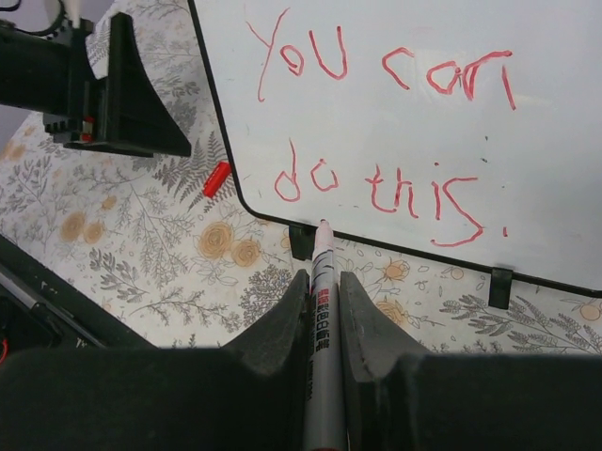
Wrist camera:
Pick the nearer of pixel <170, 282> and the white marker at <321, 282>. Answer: white marker at <321, 282>
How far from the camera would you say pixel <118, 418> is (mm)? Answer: 31
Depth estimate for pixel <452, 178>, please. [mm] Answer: 246
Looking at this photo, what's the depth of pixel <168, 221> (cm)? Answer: 44.6
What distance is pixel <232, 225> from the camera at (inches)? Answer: 16.0
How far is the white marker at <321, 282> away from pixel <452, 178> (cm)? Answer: 14.9
